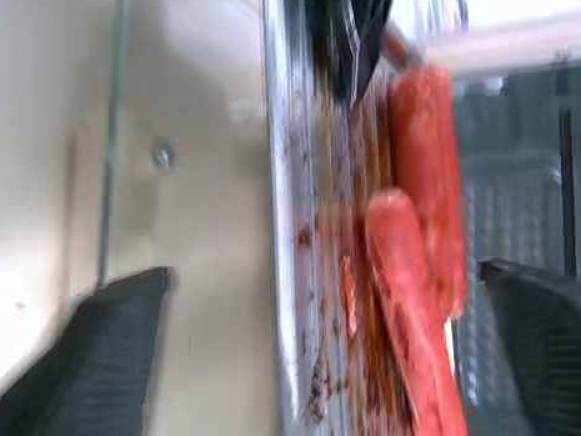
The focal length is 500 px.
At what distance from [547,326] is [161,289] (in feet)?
0.224

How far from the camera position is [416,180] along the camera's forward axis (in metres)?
0.186

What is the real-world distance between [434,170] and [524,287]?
0.353 feet

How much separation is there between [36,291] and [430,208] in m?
0.135

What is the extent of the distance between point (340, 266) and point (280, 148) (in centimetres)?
4.4

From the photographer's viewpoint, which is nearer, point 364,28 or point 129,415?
point 129,415

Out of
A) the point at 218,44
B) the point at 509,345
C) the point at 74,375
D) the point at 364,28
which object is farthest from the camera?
the point at 218,44

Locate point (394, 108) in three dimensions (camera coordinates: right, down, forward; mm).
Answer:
(41, -43, 195)

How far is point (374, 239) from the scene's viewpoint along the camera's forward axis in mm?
152

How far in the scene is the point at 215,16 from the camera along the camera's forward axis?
0.233 meters

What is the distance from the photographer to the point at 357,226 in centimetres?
15.4

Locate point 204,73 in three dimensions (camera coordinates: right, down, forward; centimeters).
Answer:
(-3.9, -6.5, 22.4)

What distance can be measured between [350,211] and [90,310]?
91mm

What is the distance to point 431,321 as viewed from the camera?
158mm

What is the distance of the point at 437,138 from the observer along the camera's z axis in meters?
0.188

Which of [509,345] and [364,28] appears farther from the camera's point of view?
[364,28]

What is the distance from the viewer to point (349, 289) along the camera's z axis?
14.4cm

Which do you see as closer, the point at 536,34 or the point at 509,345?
the point at 509,345

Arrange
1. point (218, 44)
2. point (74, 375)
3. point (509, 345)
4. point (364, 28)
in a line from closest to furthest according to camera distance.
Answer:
point (74, 375) < point (509, 345) < point (364, 28) < point (218, 44)

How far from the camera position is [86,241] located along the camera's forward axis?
0.538 ft

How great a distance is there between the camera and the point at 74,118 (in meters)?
0.165

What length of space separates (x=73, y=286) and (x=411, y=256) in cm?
10.9

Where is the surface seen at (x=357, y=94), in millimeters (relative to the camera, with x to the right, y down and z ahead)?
(21, -38, 152)
